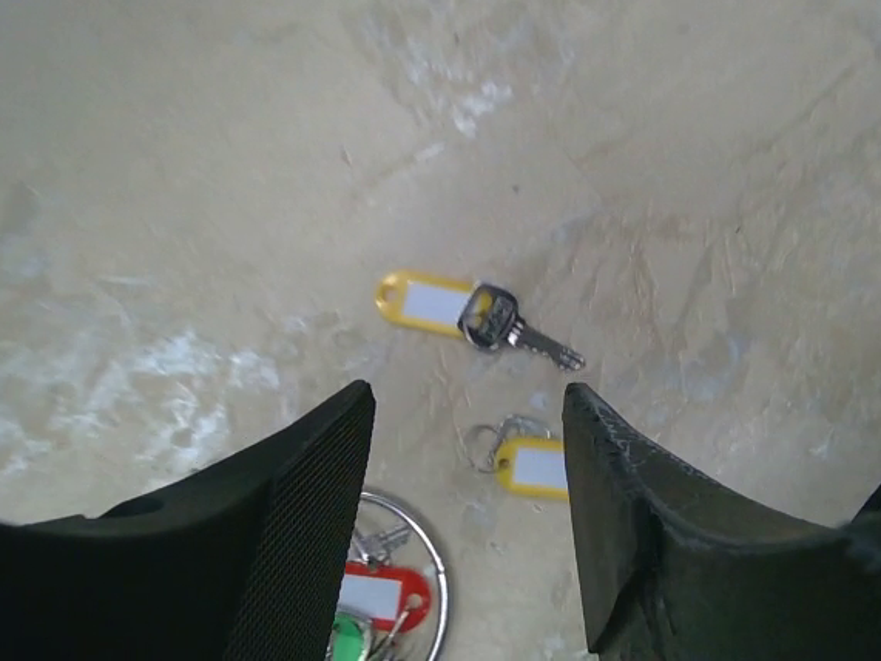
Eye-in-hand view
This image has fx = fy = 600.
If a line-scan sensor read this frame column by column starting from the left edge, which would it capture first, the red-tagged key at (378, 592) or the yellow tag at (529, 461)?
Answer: The red-tagged key.
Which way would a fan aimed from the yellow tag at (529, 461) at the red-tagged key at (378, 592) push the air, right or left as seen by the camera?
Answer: Left.
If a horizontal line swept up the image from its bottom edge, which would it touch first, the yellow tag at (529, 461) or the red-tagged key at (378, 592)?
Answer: The red-tagged key.
